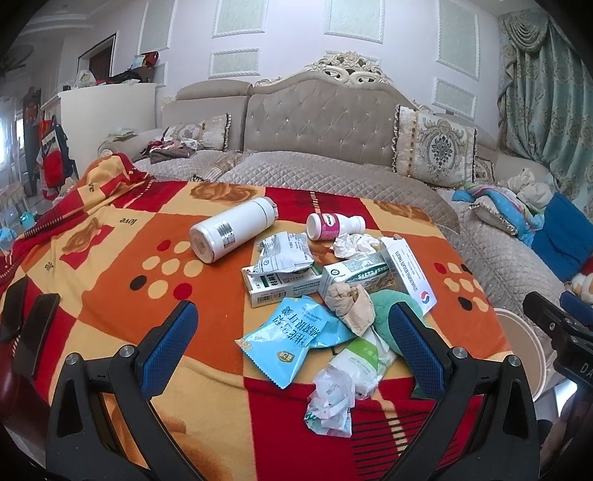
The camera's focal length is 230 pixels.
the white bottle located at 219,234 physical width (centimetres) ... 5.8
measured depth of the white bottle located at 219,234 (centimetres) ... 32.1
range the light blue snack packet located at 277,346 to the white bottle located at 219,234 (centimetres) ... 18.3
the light blue snack packet located at 277,346 observed depth (centimetres) ... 21.1
